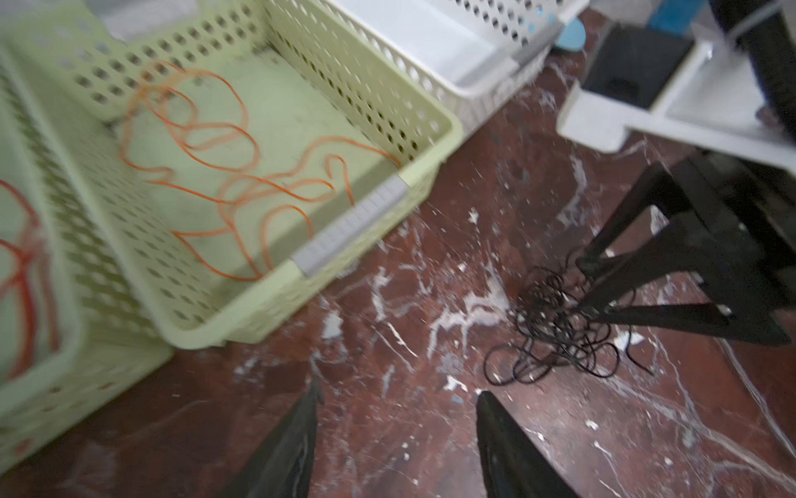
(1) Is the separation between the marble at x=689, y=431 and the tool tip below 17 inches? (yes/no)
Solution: yes
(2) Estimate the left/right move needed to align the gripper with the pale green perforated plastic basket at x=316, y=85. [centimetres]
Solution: That's 8.5 centimetres to the left.
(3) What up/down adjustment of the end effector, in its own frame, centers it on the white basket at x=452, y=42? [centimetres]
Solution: You'd move 14.8 centimetres up.
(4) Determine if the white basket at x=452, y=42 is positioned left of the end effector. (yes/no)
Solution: no
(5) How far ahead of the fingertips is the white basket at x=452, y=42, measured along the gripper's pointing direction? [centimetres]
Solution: Looks like 36.8 centimetres.
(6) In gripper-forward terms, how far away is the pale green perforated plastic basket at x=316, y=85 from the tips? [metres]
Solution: I'd say 0.293 metres.
